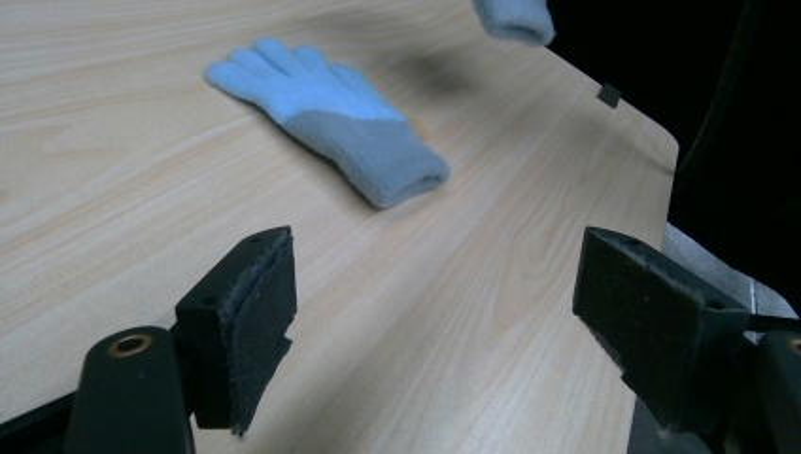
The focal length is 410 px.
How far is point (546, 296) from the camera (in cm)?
20.4
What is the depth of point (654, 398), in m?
0.07
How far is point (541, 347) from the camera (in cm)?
18.2
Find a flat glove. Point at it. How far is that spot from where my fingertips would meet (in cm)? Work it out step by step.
Where the fingertips would meet: pixel (435, 254), depth ≈ 11.4 cm
Flat glove: pixel (325, 114), depth ≈ 20.7 cm
Ahead = object depth − fingertip depth = 20.7 − 11.4 = 9.3 cm
Right of the fingertips ≈ -4.7 cm
Down from the fingertips ≈ -6.4 cm
Straight-line distance = √(ahead² + right² + down²) = √(9.3² + (-4.7)² + (-6.4)²) = 12.2 cm
